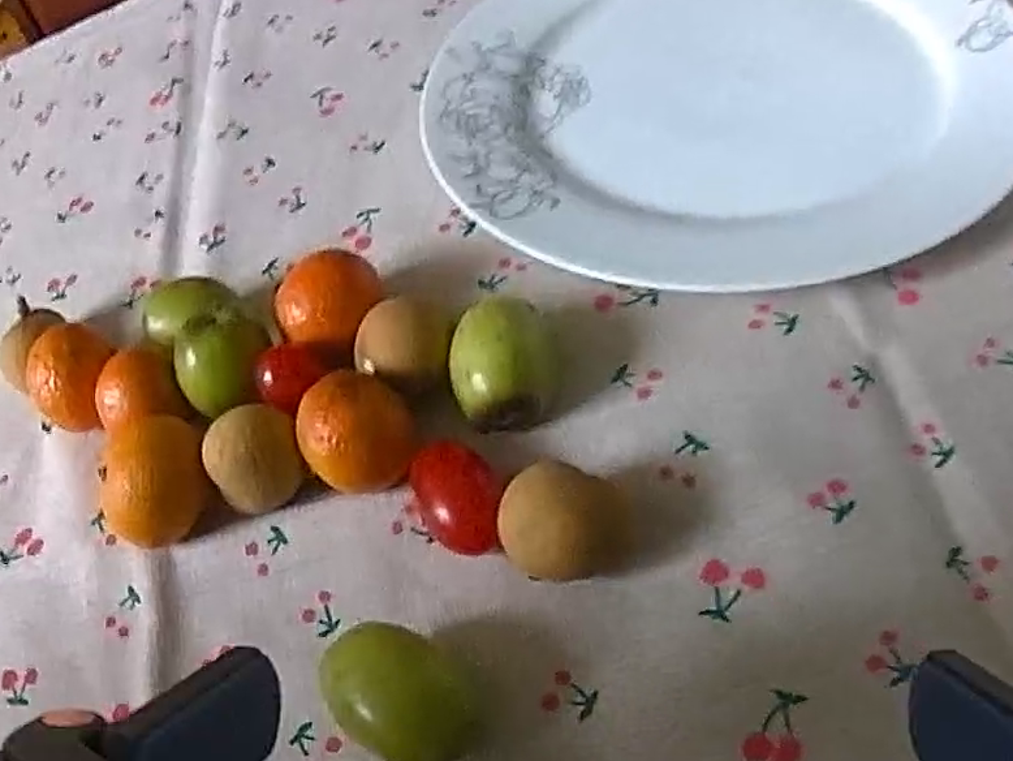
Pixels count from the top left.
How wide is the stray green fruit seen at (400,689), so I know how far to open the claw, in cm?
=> 3.7 centimeters.
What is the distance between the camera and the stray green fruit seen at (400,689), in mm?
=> 190 millimeters.
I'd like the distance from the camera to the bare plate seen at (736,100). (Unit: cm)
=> 30.1 centimeters.
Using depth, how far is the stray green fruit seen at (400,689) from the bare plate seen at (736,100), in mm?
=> 213 millimeters.
